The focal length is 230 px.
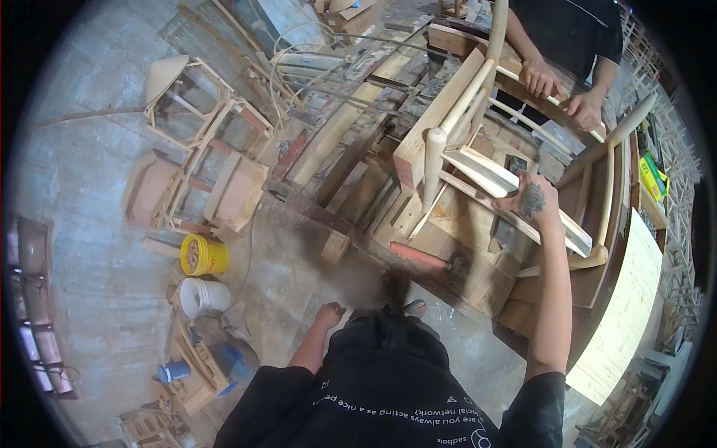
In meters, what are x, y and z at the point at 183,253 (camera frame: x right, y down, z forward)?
(-1.358, 0.148, 1.401)

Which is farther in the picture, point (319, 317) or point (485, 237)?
point (485, 237)

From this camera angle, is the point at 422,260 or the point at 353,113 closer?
the point at 353,113

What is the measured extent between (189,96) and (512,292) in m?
2.192

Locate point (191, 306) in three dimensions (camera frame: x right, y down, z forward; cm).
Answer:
(-129.9, 56.0, 138.0)

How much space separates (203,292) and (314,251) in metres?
0.897

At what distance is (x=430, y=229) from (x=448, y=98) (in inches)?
19.04

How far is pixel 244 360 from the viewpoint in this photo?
1232mm

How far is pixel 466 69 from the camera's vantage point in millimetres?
428

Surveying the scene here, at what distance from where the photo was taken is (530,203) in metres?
0.297

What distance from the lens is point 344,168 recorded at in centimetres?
79.9

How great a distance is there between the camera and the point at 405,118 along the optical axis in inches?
17.67

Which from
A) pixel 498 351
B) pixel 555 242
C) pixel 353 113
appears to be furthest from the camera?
pixel 498 351

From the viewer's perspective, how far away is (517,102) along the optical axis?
0.734 meters

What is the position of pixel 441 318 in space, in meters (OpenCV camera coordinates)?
(0.505, 0.508, 1.263)

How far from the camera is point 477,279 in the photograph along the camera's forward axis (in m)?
0.756

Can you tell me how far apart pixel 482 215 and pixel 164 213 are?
199.3 centimetres

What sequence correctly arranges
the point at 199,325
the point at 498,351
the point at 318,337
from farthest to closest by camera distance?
the point at 199,325, the point at 498,351, the point at 318,337

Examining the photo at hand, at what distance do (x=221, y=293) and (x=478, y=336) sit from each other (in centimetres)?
185.7

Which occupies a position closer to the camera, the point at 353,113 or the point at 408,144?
the point at 408,144

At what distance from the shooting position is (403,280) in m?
1.288

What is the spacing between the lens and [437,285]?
0.799 metres

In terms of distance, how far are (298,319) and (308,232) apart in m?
0.619
